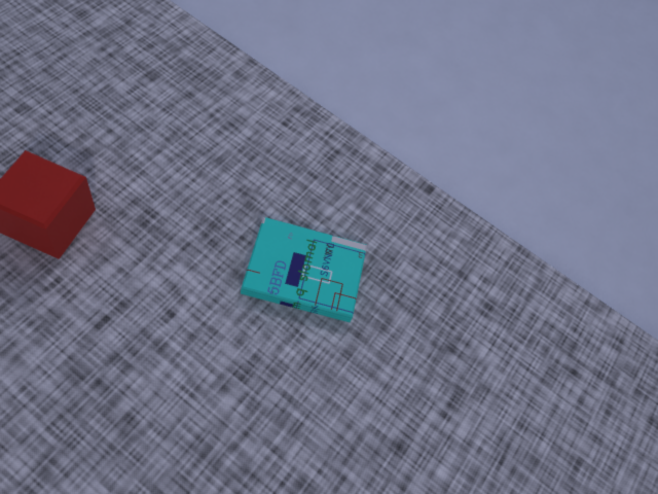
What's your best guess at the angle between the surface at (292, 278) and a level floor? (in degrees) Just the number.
0
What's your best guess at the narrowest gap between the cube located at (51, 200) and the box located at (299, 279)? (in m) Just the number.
0.07
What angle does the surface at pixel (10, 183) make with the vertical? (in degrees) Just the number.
90
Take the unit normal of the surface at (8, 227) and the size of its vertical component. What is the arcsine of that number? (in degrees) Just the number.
0
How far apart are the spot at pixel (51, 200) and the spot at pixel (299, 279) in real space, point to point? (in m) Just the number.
0.11
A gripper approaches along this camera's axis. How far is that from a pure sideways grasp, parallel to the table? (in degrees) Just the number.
60
